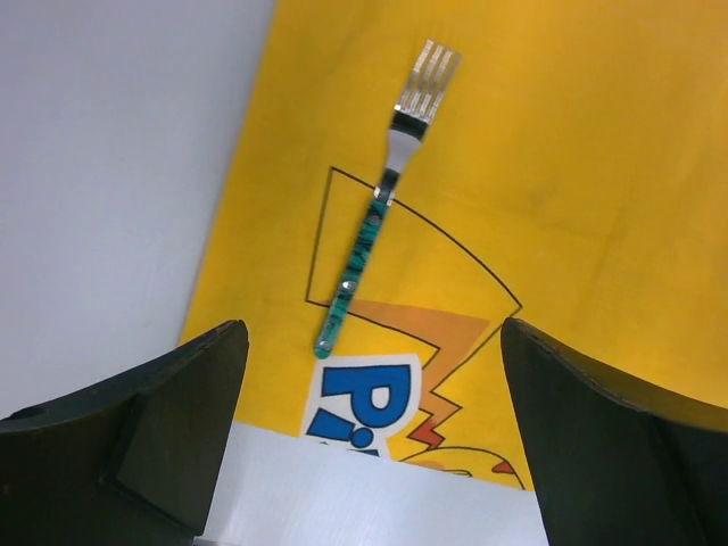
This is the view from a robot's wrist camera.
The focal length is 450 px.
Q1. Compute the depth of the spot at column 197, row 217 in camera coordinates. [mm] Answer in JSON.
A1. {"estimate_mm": 283}

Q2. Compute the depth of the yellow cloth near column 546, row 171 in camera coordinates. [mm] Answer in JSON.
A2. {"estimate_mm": 302}

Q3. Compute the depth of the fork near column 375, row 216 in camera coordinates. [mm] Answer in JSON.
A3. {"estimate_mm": 287}

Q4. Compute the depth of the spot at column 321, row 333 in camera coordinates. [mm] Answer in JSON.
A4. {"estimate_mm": 306}

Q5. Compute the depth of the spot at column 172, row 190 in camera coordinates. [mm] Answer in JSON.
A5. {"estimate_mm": 277}

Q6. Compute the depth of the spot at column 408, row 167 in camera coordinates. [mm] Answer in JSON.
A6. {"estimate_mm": 290}

